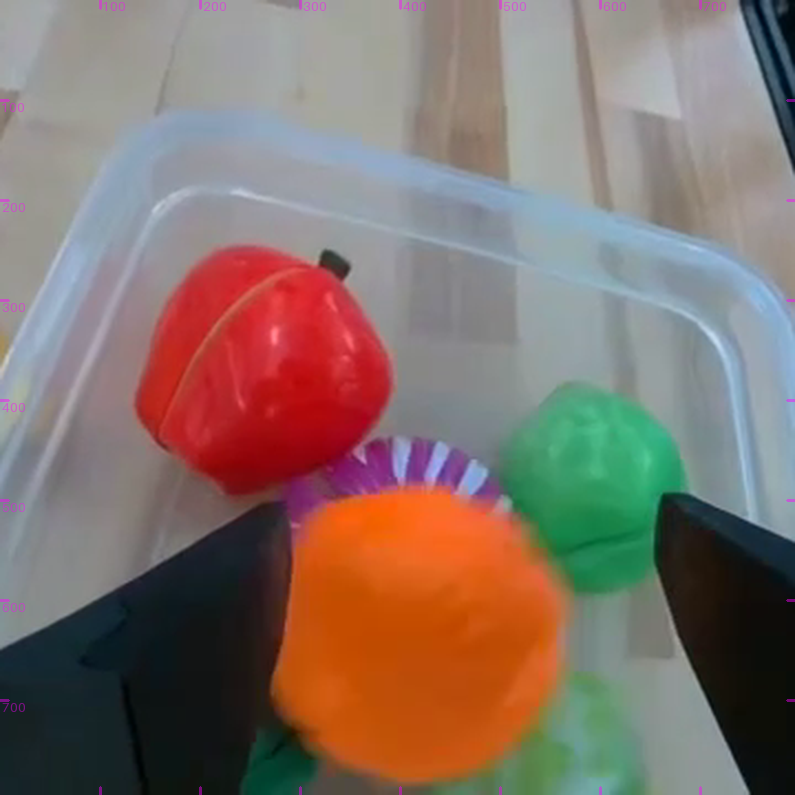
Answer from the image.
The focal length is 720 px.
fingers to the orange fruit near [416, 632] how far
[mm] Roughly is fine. ~22 millimetres
